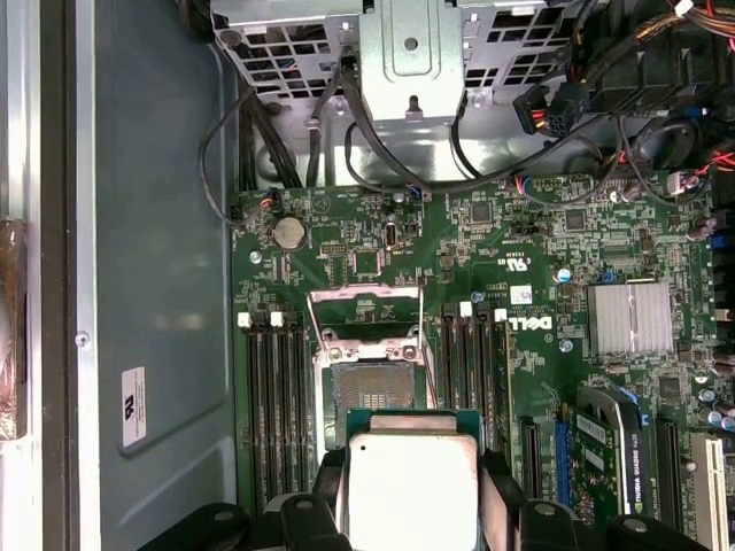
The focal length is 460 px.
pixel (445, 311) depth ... 0.282 m
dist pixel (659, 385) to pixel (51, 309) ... 0.318 m
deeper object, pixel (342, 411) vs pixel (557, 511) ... pixel (342, 411)
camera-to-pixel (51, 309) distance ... 0.148 m
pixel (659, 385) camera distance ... 0.278 m
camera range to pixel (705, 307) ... 0.278 m
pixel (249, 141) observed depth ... 0.316 m
